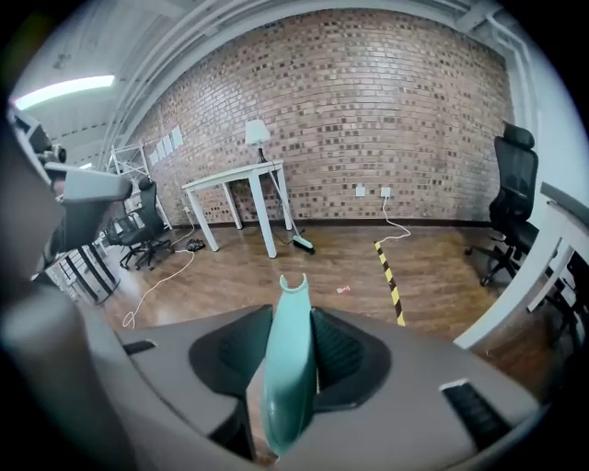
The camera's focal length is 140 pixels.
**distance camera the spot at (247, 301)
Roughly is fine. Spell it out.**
eighty centimetres

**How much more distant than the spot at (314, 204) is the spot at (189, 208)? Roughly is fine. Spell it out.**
fifty centimetres

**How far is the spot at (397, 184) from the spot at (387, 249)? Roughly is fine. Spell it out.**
sixty-three centimetres

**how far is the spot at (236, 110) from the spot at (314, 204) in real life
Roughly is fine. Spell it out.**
one hundred twenty-eight centimetres

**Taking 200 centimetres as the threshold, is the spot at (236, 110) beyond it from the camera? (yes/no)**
no

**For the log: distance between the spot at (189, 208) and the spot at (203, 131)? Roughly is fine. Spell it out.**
one hundred twenty-two centimetres

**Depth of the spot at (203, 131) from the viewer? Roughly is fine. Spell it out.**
one hundred twenty-three centimetres

